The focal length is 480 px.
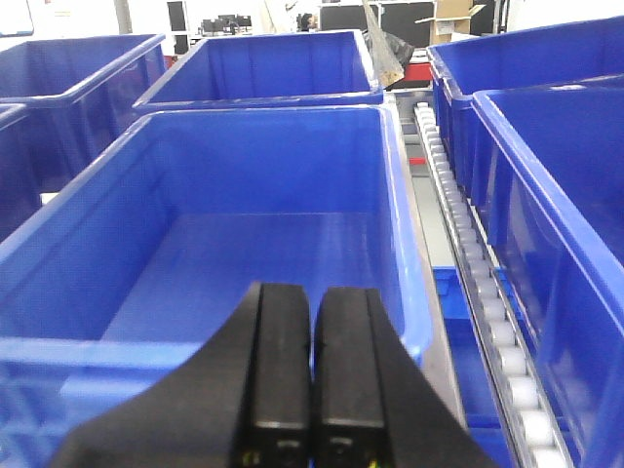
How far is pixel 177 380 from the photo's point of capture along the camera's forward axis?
79 mm

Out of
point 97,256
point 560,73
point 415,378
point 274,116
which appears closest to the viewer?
point 415,378

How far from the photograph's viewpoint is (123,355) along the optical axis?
27.9cm

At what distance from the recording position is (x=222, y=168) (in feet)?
2.229

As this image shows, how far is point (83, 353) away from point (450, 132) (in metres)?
0.682

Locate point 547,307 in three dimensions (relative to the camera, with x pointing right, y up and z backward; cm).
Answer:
(22.6, -8.7, -44.5)

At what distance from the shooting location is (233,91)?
3.710 ft

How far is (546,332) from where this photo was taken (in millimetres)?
426

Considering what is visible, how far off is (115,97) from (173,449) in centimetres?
95.2

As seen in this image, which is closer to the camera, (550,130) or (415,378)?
(415,378)

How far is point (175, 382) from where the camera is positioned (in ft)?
0.257

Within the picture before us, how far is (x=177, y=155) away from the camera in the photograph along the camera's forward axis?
671 mm

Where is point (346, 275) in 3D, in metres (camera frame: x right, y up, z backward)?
(0.056, -0.076, -0.579)

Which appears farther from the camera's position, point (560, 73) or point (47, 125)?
point (560, 73)

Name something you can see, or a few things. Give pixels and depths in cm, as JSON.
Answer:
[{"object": "open blue crate", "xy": [273, 244], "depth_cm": 64.7}]

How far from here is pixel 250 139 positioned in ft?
2.156

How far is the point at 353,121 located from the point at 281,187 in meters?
0.139

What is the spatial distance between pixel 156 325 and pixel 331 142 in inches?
12.50
